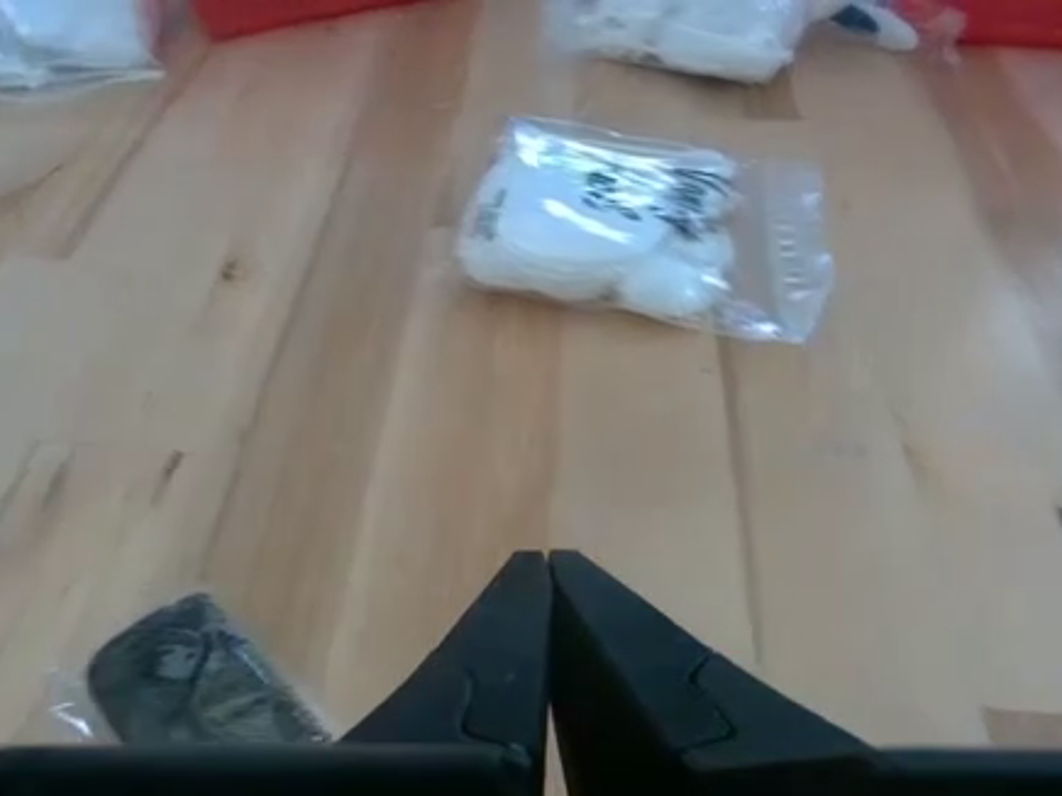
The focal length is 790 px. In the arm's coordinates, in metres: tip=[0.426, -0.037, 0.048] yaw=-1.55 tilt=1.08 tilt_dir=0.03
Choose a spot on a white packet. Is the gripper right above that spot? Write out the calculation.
White packet: at (665, 230)
Spot straight below the gripper: (542, 744)
Error right in the picture ≈ 0.042 m
Error up in the picture ≈ 0.140 m
Picture right, in the arm's axes = (cos(yaw), sin(yaw)) = (cos(-1.55), sin(-1.55)) = (0.021, -1.000)
Picture up, in the arm's axes = (-sin(yaw), cos(yaw)) = (1.000, 0.021)
Move = error right × picture right + error up × picture up = 0.042 × (0.021, -1.000) + 0.140 × (1.000, 0.021) = (0.141, -0.039) m
Target = tip + move = (0.426, -0.037) + (0.141, -0.039) = (0.567, -0.076) m
Distance to move = √(0.141² + (-0.039)²) = 0.146 m
Lined up (within 0.02 m)? 0.146 ≥ 0.02, so no
